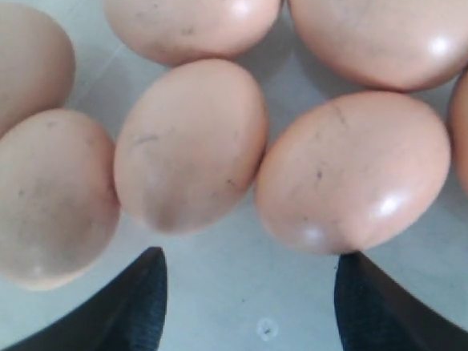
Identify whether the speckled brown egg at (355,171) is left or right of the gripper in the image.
right
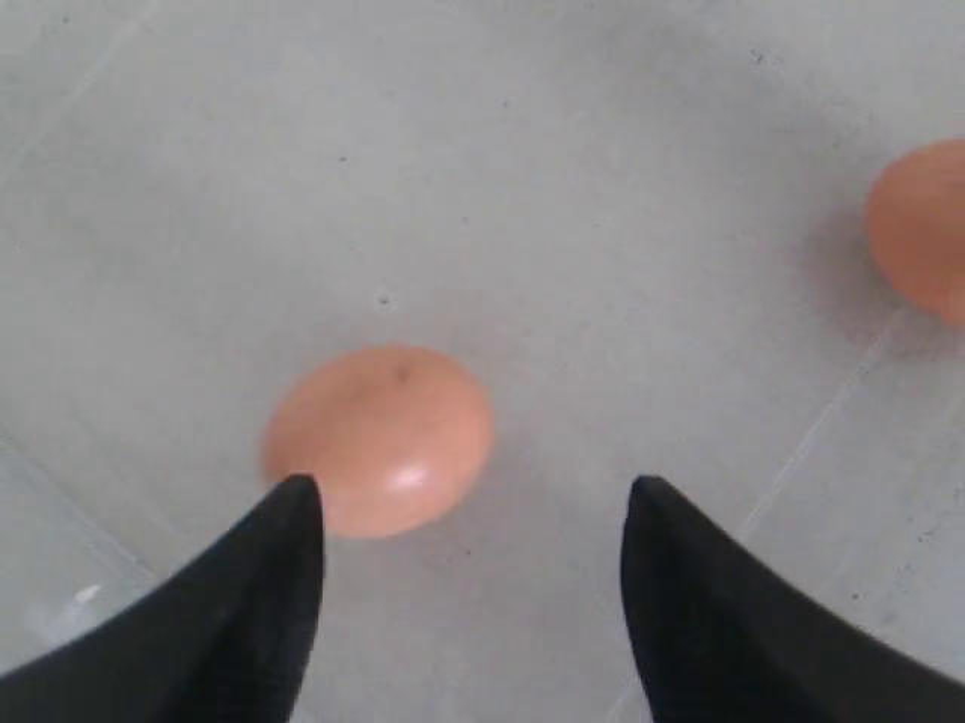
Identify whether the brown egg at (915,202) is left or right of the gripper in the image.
right
